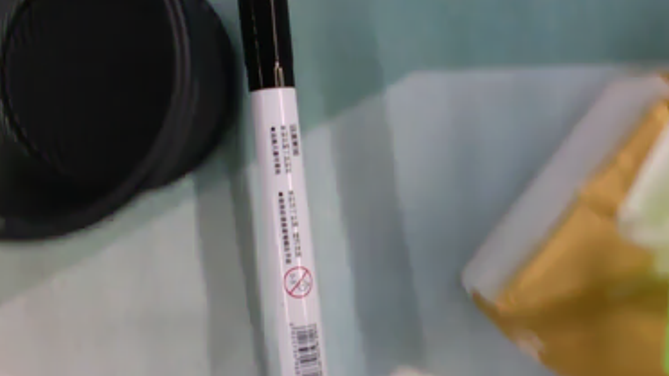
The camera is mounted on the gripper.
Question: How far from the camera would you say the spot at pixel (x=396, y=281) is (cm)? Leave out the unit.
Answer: 31.4

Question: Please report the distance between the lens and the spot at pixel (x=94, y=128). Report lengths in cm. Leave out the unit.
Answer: 30.7

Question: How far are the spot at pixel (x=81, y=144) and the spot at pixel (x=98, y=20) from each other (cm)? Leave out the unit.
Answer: 4.7

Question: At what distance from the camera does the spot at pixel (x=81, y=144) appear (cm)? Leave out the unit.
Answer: 30.8

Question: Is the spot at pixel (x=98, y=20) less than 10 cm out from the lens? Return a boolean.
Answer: False

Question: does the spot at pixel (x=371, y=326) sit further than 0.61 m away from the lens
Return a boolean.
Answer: False

